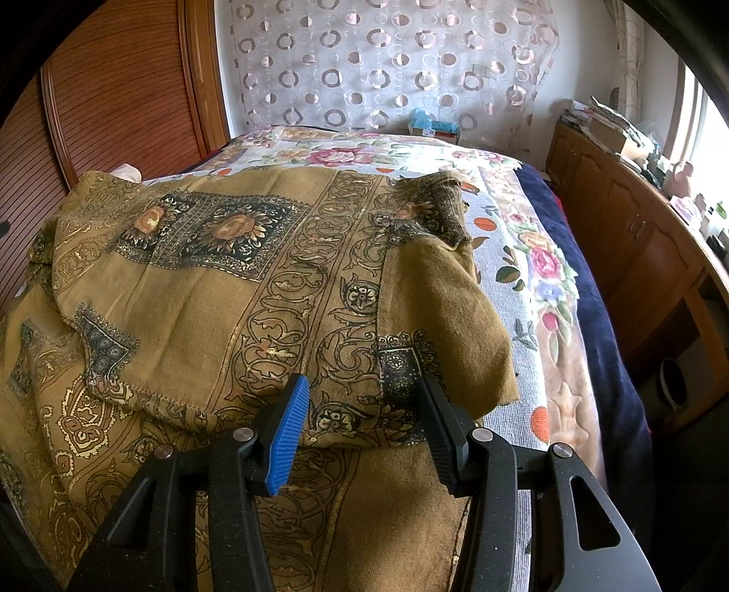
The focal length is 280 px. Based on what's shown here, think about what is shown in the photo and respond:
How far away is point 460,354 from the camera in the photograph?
12.5cm

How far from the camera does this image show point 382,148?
101.7 cm

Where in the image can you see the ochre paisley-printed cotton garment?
[218, 283]

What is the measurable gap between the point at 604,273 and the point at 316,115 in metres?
1.98

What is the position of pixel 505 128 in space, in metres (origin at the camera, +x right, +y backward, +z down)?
(0.950, -1.393, -1.225)

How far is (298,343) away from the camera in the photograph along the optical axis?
13.8 cm

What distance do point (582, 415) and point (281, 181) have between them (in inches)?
22.40

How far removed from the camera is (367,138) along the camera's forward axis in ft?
3.60

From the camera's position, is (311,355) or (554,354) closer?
(311,355)

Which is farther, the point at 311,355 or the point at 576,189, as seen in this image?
the point at 576,189

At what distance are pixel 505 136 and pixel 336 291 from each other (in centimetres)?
198.1

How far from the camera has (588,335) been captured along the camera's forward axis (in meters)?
0.47

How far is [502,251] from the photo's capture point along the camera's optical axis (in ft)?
0.68

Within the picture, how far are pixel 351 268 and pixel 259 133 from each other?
4.483ft

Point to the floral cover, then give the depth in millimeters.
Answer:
(541, 273), 578 millimeters

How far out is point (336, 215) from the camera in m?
0.22

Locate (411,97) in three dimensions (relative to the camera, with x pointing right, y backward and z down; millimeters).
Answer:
(325, -1425, -1408)

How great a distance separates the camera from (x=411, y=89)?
4.534ft

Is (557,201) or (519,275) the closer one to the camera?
(519,275)
